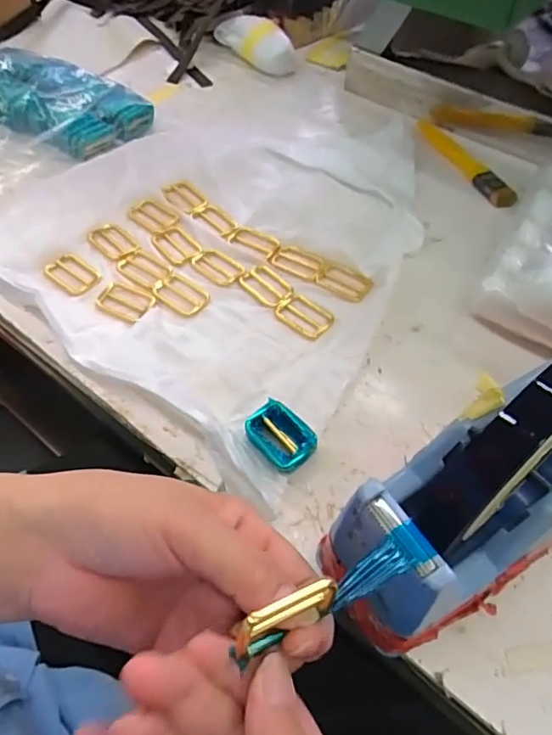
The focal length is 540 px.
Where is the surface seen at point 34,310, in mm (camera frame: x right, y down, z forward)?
(-195, -46, 435)

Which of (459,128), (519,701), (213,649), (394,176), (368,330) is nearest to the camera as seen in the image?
(213,649)

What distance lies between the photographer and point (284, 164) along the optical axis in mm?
540

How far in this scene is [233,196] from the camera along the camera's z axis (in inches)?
20.05

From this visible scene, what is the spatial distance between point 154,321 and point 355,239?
18.3cm

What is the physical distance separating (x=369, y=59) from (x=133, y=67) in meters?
0.300

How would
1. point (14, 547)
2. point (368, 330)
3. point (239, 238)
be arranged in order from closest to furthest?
point (14, 547)
point (368, 330)
point (239, 238)

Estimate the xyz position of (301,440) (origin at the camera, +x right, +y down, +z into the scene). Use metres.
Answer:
(0.017, 0.047, 0.346)

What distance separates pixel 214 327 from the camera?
1.405ft

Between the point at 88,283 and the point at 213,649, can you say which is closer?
the point at 213,649

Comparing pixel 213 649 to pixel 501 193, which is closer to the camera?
pixel 213 649

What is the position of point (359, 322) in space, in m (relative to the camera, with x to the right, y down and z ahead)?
(0.065, -0.035, 0.420)

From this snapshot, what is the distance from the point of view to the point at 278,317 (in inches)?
16.95

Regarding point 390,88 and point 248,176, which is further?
point 390,88

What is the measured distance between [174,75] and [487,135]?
381mm

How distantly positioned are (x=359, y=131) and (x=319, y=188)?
0.415 feet

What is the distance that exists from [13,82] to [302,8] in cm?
35.5

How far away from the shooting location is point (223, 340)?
0.418 m

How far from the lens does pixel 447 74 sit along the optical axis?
571 mm

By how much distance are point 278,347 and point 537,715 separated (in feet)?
0.893

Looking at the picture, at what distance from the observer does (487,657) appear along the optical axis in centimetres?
29.1

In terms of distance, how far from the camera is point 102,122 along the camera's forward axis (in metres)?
0.542

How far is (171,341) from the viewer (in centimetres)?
41.0
